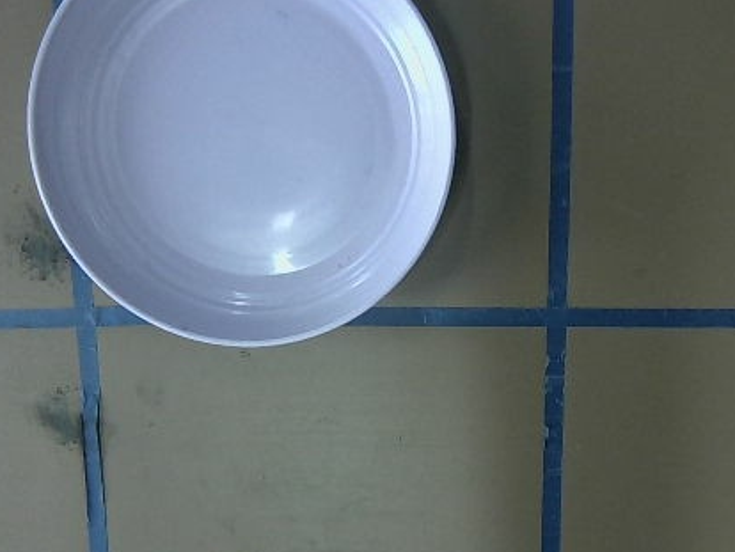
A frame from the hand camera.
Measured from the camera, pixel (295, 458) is 436 mm away.
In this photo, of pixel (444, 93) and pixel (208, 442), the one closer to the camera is pixel (444, 93).
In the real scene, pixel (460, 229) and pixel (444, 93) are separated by 70 mm, point to point.
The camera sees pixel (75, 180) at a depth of 407 mm.
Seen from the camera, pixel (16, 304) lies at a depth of 441 mm.
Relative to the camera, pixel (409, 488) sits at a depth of 432 mm.
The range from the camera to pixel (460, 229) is 408 mm.
